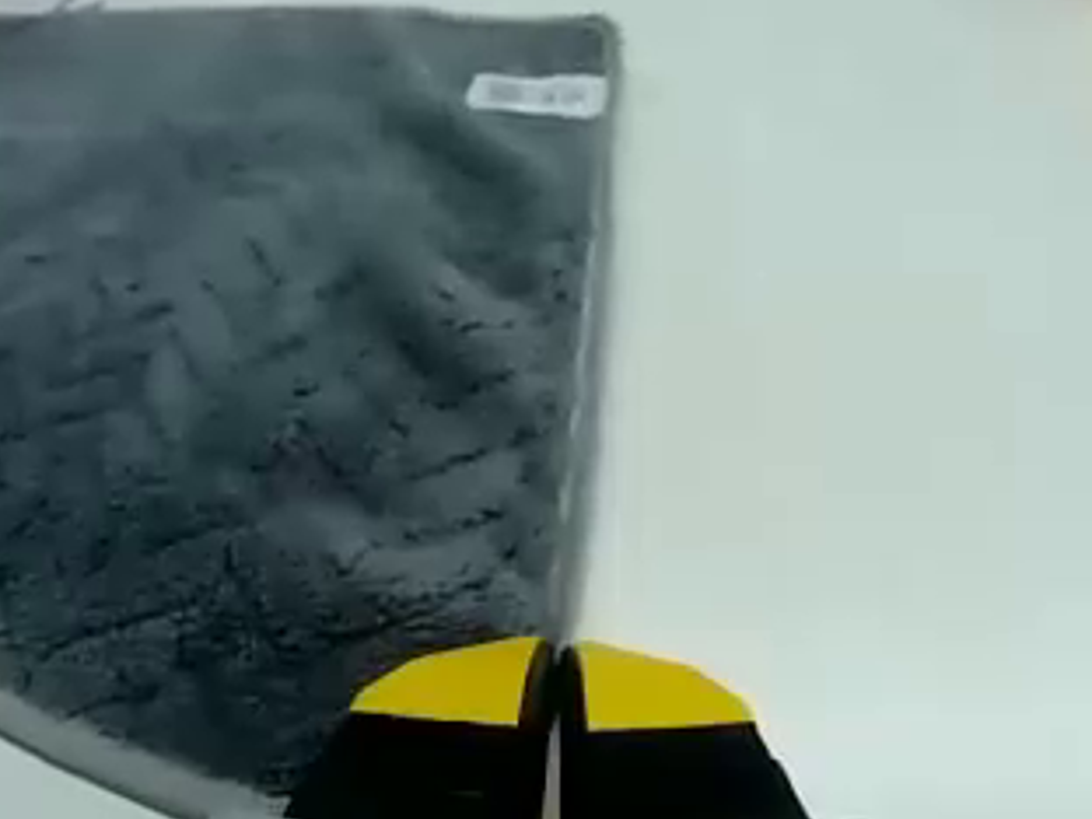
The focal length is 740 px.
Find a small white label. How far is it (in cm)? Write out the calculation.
Position in the image: (537, 89)
Opposite edges: (463, 98), (607, 98)
Span in pixels = 607 - 463 = 144 px
Physical span: about 5.5 cm
Distance = focal length * physical span / span in pixels = 740 * 5.5 / 144 = 28.3 cm
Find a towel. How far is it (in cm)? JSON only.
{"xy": [141, 344], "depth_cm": 16.9}
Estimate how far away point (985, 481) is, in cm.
15.1
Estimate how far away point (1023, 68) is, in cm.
39.6
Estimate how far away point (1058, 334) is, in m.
0.192
